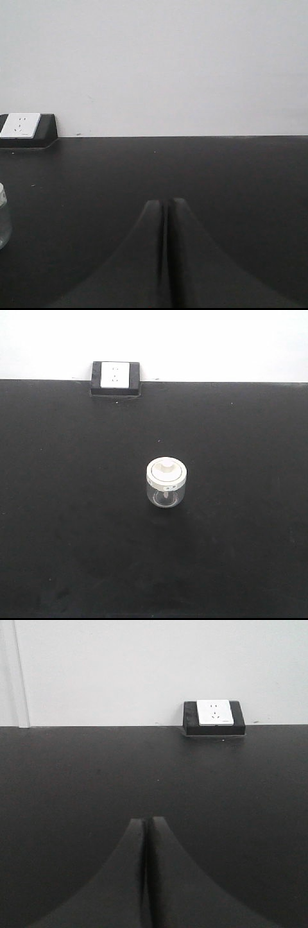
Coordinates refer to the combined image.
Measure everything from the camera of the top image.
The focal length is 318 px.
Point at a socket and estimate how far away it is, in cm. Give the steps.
Position in the image: (21, 129)
Endpoints: (3, 126), (37, 126)
Span in the image = 37 − 3 = 34 px
True span ≈ 9.1 cm
Distance = focal length × true span ÷ span in the image = 318 × 9.1 ÷ 34 = 85.1 cm
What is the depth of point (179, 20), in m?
0.783
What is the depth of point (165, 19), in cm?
78.3
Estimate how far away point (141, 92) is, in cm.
85.2
